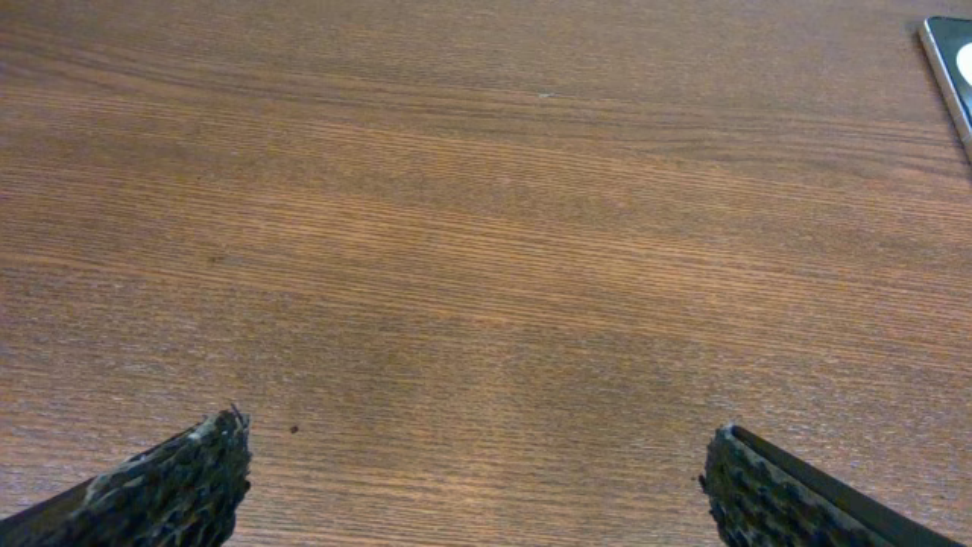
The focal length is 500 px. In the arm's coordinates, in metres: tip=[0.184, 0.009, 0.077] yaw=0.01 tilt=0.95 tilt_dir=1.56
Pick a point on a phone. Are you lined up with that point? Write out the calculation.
Phone: at (946, 32)
Going straight down, the gripper lands at: (473, 489)
Gap right in the picture: about 0.281 m
Gap up in the picture: about 0.258 m
Picture right, in the arm's axes = (cos(yaw), sin(yaw)) = (cos(0.01), sin(0.01)) = (1.000, 0.010)
Picture up, in the arm's axes = (-sin(yaw), cos(yaw)) = (-0.010, 1.000)
Move = gap right * picture right + gap up * picture up = 0.281 * (1.000, 0.010) + 0.258 * (-0.010, 1.000) = (0.278, 0.261) m
Goal = tip + move = (0.184, 0.009) + (0.278, 0.261) = (0.462, 0.270) m
Length of the move = sqrt(0.278^2 + 0.261^2) = 0.381 m
Lined up (within 0.02 m)? 0.381 >= 0.02, so no
